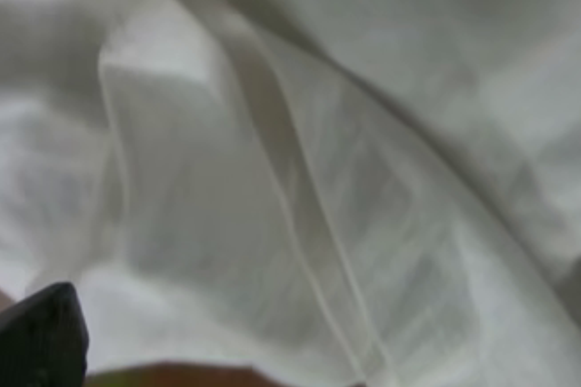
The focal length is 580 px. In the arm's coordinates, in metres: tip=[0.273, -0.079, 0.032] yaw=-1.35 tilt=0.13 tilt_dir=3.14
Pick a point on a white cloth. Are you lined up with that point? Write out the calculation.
White cloth: at (356, 68)
Where the gripper would land: (369, 179)
Offset right in the picture ≈ -0.003 m
Offset up in the picture ≈ 0.023 m
Picture right, in the arm's axes = (cos(yaw), sin(yaw)) = (cos(-1.35), sin(-1.35)) = (0.219, -0.976)
Picture up, in the arm's axes = (-sin(yaw), cos(yaw)) = (0.976, 0.219)
Move = offset right * picture right + offset up * picture up = -0.003 * (0.219, -0.976) + 0.023 * (0.976, 0.219) = (0.022, 0.008) m
Target = tip + move = (0.273, -0.079) + (0.022, 0.008) = (0.295, -0.071) m
Length of the move = sqrt(0.022^2 + 0.008^2) = 0.023 m
Lined up (within 0.02 m)? 0.023 >= 0.02, so no
